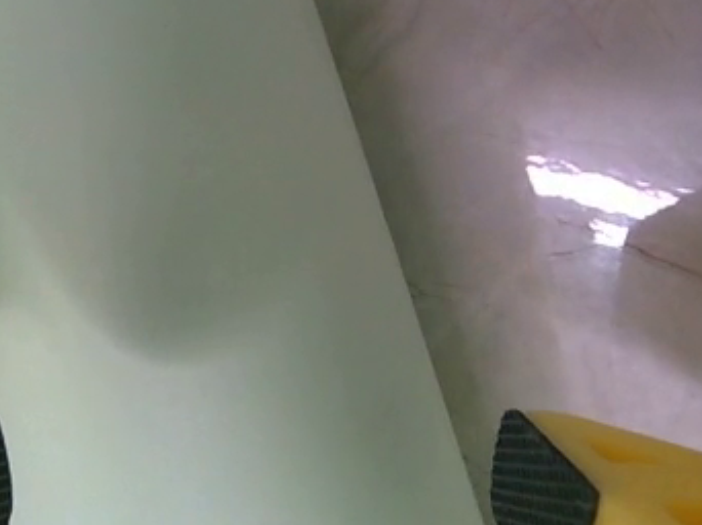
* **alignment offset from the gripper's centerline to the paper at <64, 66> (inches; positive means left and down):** [+0.9, -1.5]
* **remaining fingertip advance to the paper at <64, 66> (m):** 0.026
